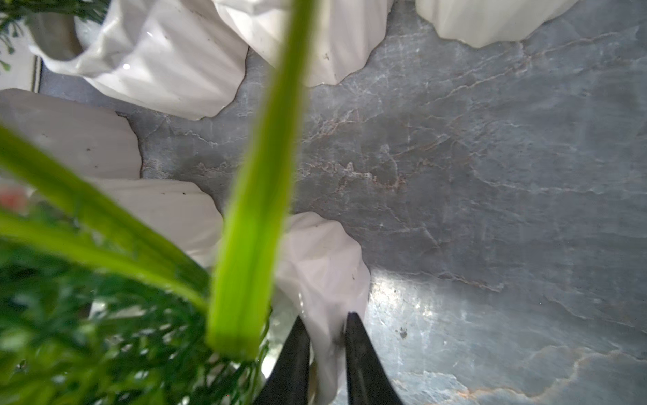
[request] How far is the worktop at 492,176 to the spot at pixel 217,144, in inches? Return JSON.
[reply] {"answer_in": 7.6}
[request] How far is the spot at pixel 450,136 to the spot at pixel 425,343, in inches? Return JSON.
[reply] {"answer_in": 4.8}
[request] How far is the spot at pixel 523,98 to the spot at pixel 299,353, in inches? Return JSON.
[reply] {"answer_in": 6.3}
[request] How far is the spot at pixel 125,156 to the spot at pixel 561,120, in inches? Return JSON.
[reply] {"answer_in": 12.1}
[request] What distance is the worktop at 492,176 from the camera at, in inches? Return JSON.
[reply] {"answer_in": 5.1}
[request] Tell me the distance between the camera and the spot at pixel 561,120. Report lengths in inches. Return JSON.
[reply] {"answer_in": 4.7}
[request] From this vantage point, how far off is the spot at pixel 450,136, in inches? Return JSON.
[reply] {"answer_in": 5.3}
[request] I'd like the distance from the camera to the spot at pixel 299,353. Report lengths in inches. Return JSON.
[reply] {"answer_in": 2.9}
